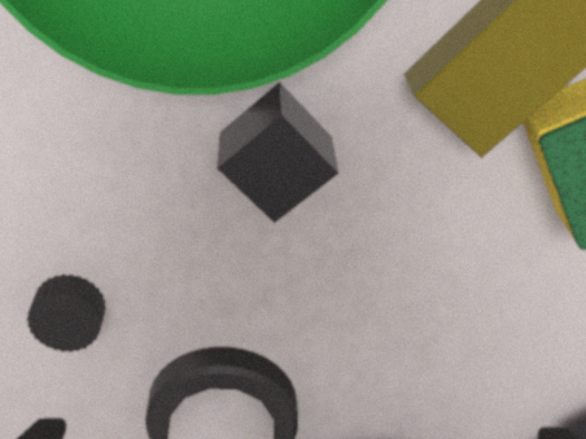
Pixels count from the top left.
depth at the cap near (66,314): 44cm
viewer distance to the block near (276,153): 37cm
relative depth pixel (138,381) wrt pixel (560,114): 11cm
depth to pixel (74,377): 49cm
sensor-to-pixel (123,355) distance: 48cm
